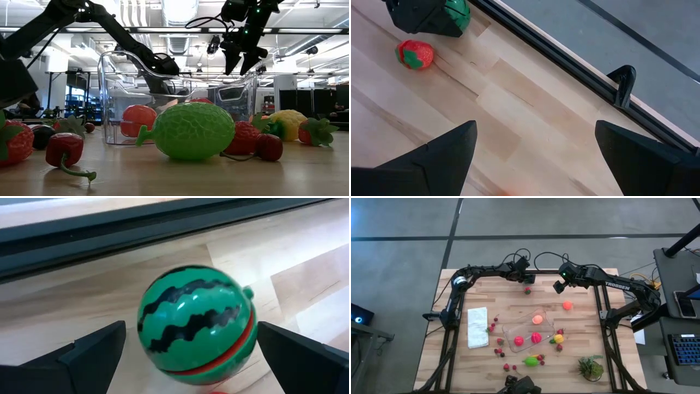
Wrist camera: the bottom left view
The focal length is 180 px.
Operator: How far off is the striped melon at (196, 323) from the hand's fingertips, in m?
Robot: 0.031 m, roughly.
